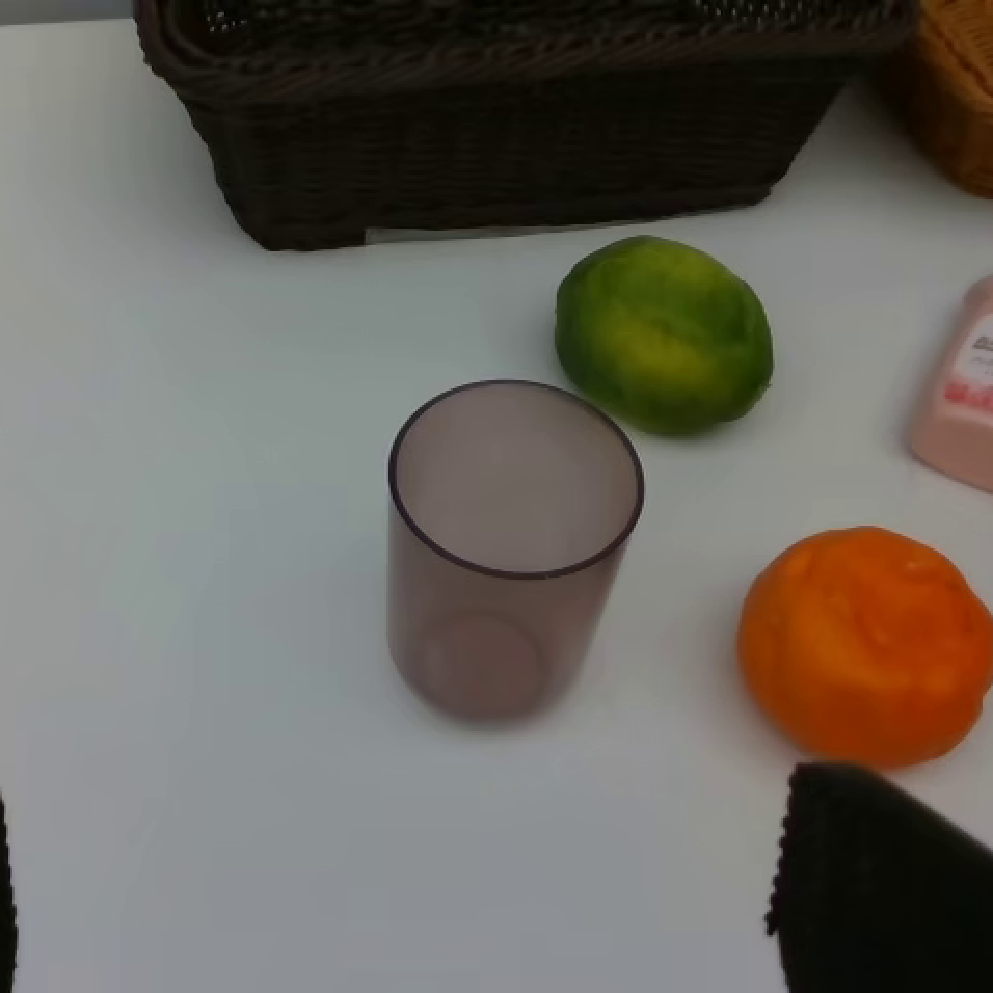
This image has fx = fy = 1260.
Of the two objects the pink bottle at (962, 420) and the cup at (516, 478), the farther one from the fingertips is the pink bottle.
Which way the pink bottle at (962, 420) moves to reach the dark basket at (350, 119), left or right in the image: left.
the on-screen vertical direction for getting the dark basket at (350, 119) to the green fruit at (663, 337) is down
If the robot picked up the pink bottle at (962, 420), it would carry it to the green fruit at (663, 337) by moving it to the left in the frame.
